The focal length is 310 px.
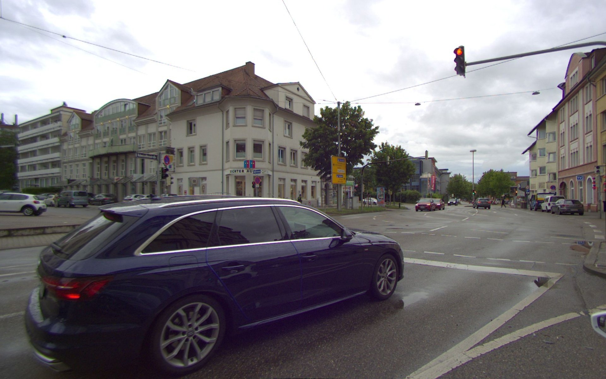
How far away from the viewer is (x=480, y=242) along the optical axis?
9536 millimetres

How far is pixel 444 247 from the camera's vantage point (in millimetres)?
8644

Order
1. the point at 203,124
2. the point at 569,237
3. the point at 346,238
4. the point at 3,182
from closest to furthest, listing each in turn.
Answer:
the point at 346,238 < the point at 569,237 < the point at 203,124 < the point at 3,182

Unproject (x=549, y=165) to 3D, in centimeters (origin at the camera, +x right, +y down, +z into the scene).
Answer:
(3758, -390, 4779)

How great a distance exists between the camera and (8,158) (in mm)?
77123

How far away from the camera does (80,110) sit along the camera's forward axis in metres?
67.7

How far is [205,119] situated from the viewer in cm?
3521

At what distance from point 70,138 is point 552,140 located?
261 ft

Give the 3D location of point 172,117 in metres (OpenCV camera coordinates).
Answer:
(-16.33, -8.76, 38.26)

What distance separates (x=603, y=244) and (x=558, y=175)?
4459 cm

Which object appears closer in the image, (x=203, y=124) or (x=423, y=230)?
(x=423, y=230)

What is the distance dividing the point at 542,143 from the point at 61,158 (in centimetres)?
8289

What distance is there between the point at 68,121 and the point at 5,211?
43.8 meters

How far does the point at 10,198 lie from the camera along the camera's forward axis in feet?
68.9

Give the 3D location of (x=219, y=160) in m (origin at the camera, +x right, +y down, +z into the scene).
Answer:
(-9.41, -3.32, 34.04)

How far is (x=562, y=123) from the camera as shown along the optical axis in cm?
4213

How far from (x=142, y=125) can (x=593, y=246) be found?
48115 mm

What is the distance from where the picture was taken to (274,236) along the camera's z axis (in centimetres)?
334

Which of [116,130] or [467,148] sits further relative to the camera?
[467,148]

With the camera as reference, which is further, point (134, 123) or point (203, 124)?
point (134, 123)

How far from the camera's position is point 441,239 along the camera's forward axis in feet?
33.1

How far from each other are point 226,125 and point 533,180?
176 feet

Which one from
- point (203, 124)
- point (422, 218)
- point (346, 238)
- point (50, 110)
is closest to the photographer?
point (346, 238)
